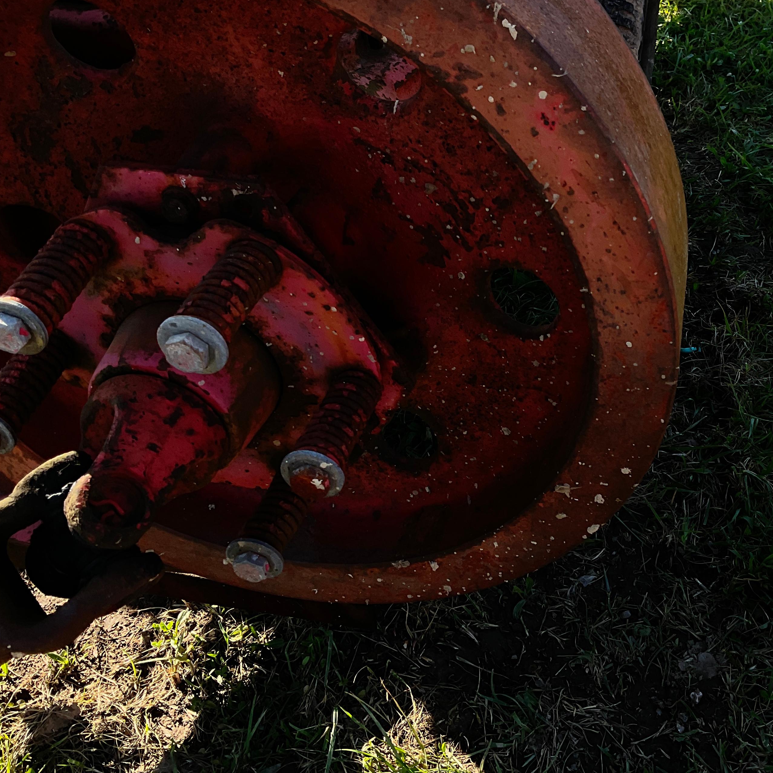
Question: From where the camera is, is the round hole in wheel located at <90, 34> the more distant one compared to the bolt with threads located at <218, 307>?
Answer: Yes.

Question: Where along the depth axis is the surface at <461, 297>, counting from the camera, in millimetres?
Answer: That's 801 millimetres.

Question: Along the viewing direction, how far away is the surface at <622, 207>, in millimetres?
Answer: The surface at <622, 207> sits about 675 millimetres away.

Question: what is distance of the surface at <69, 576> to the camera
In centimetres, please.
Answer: Roughly 72.9 centimetres.

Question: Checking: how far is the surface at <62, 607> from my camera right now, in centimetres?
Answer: I'd estimate 69.3 centimetres.

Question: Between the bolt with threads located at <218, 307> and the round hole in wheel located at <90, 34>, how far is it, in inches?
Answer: The distance is about 9.3 inches.

